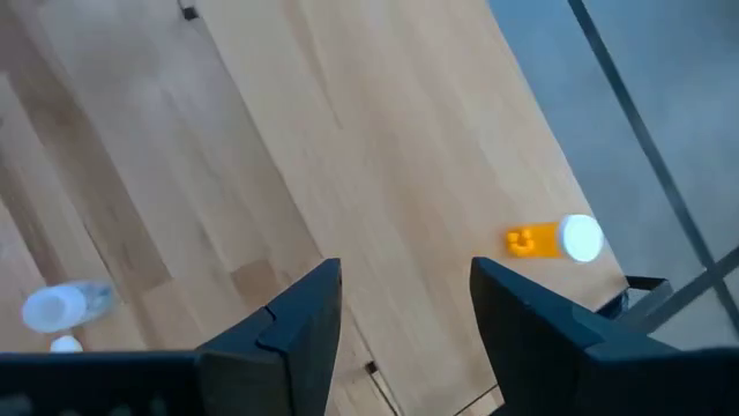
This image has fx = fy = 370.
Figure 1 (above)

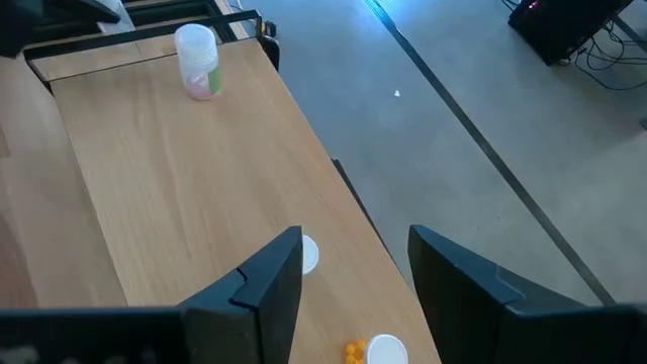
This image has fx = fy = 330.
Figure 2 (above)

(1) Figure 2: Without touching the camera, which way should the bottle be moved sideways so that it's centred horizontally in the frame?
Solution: Right
